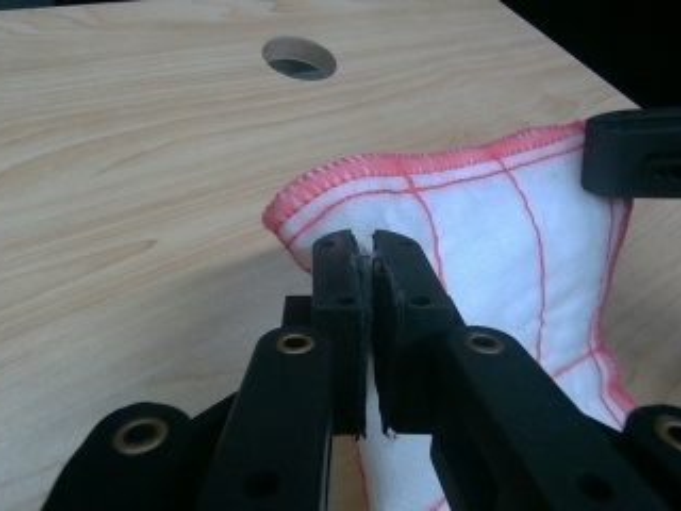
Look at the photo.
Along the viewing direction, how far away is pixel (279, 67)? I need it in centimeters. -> 31.5cm
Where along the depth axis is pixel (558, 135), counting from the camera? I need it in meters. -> 0.166m
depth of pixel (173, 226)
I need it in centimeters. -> 20.2cm
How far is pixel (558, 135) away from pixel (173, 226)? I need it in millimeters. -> 158mm
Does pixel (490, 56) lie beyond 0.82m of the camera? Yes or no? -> no
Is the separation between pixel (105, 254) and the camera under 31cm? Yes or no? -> yes
